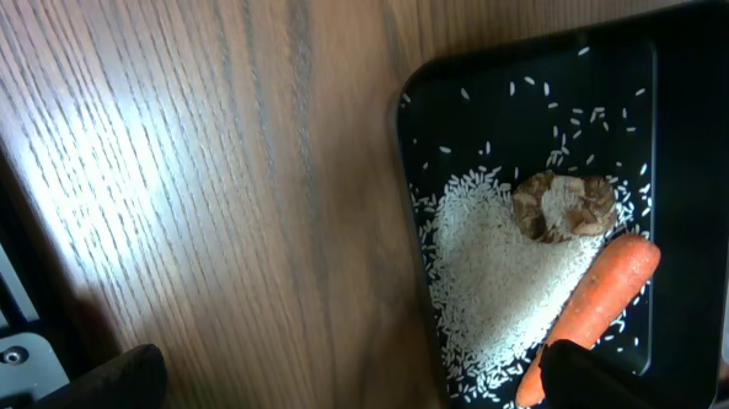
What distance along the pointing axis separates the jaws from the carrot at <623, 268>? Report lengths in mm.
132
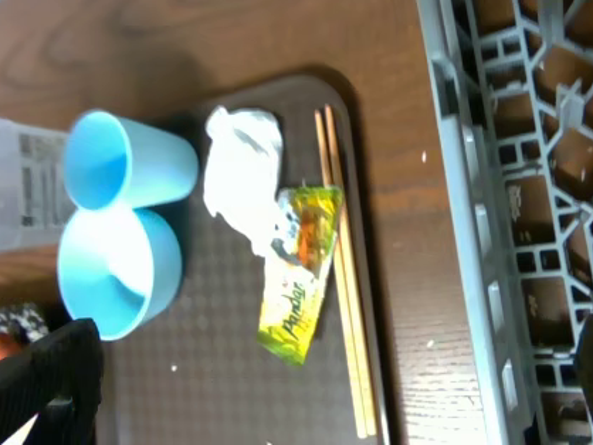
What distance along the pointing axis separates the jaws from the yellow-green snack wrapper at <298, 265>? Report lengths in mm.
212
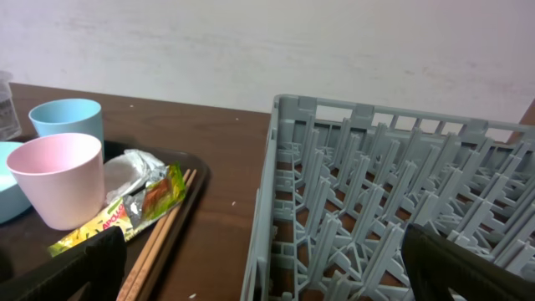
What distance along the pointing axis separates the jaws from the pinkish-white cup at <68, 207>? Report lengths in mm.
142
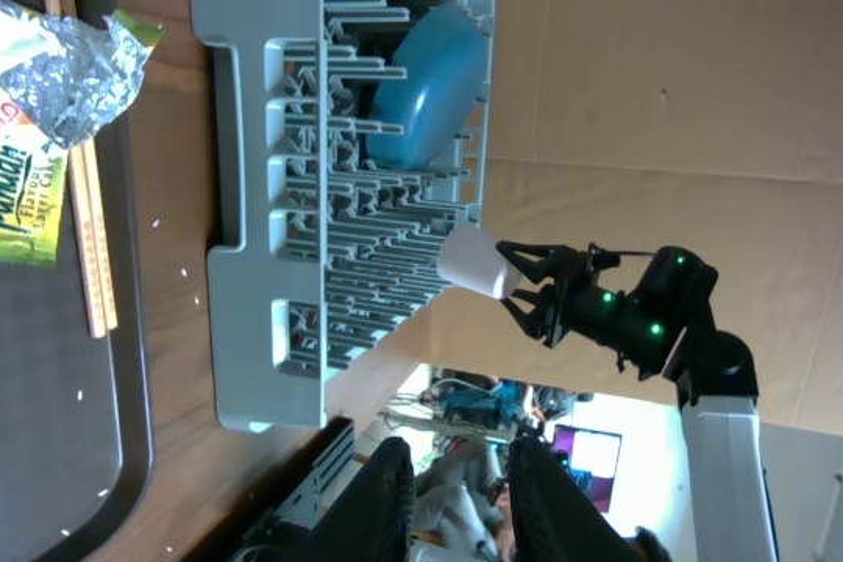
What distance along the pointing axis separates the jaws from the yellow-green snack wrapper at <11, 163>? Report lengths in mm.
178
